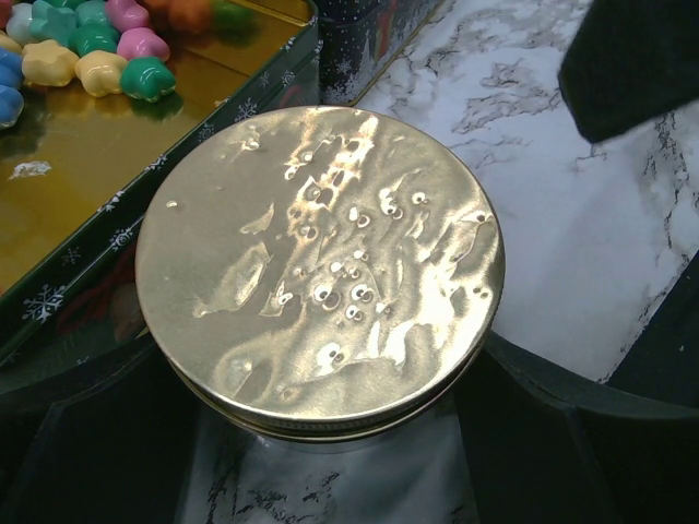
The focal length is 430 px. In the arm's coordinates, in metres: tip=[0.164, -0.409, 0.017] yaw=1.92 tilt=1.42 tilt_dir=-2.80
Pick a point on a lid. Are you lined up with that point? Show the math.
Lid: pixel (322, 268)
Where the gripper would land if lowered vertically: (334, 321)
Error right in the image ≈ -0.003 m
Error up in the image ≈ -0.015 m, ignoring height (the point only appears above the landing spot because of the viewpoint)
Image right, in the arm's axes = (cos(yaw), sin(yaw)) = (cos(1.92), sin(1.92)) = (-0.342, 0.940)
Image up, in the arm's axes = (-sin(yaw), cos(yaw)) = (-0.940, -0.342)
Move = error right · image right + error up · image up = -0.003 · (-0.342, 0.940) + (-0.015) · (-0.940, -0.342) = (0.015, 0.002) m
New position = tip + move = (0.164, -0.409) + (0.015, 0.002) = (0.179, -0.407) m
Length of the move = √(0.015² + 0.002²) = 0.015 m
Lined up (within 0.02 m)? 0.015 < 0.02, so yes
